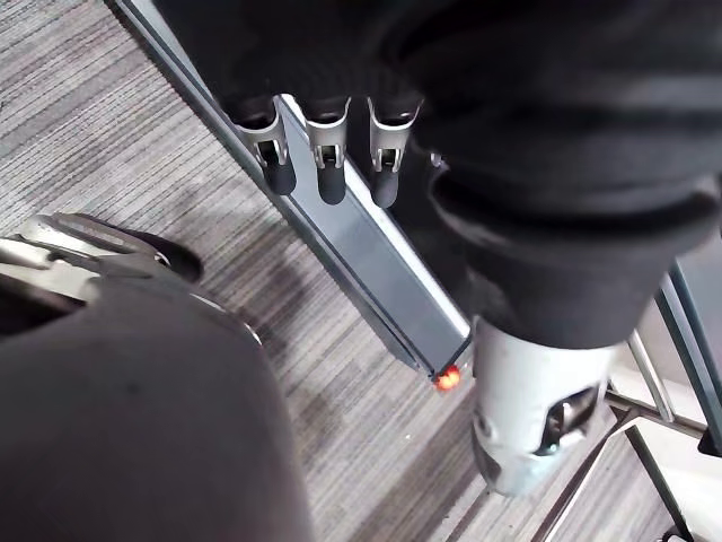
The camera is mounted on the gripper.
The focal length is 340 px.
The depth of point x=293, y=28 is 7.0 cm.
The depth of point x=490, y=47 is 5.0 cm.
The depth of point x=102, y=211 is 50.3 cm.
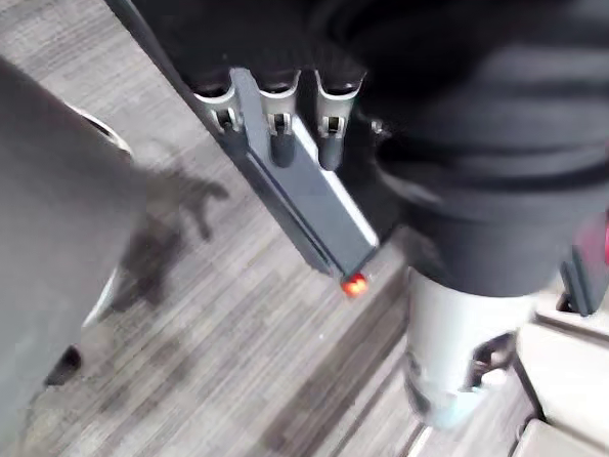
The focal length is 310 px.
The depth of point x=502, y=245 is 8.7 cm.
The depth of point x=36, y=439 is 54.3 cm.
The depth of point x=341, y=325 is 80.2 cm.
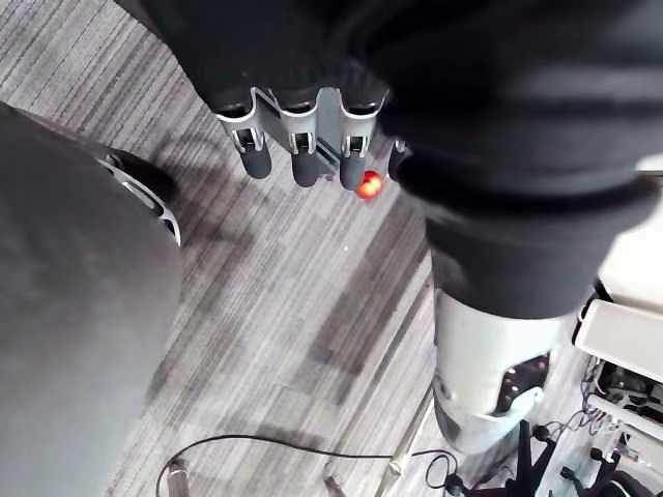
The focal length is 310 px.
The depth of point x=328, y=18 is 6.4 cm.
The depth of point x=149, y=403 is 61.2 cm.
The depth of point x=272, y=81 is 8.7 cm.
